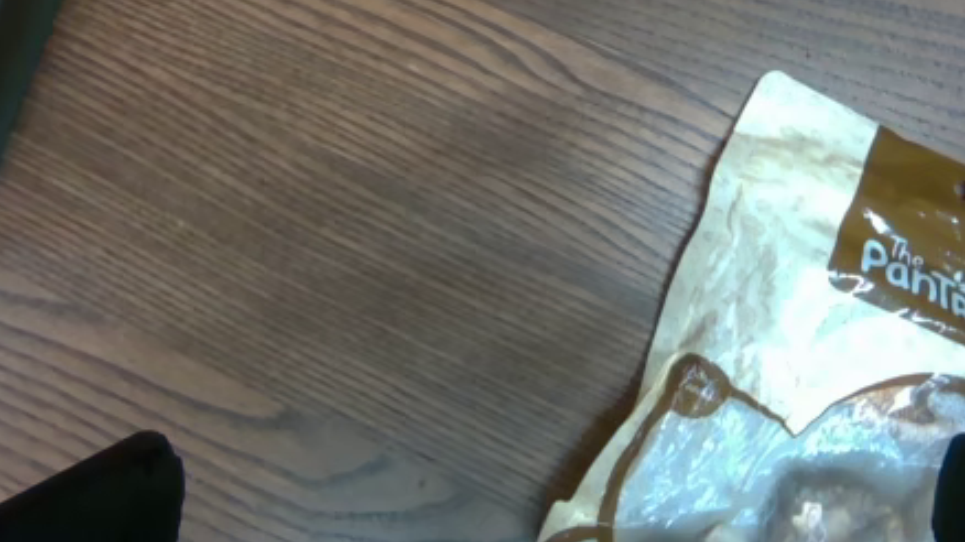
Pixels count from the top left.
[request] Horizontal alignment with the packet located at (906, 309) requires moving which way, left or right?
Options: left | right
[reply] right
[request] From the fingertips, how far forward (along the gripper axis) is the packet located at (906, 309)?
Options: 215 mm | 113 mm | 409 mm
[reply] 113 mm
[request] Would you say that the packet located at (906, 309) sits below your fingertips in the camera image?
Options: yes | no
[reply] no
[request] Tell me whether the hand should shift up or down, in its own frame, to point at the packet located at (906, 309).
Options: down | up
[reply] down
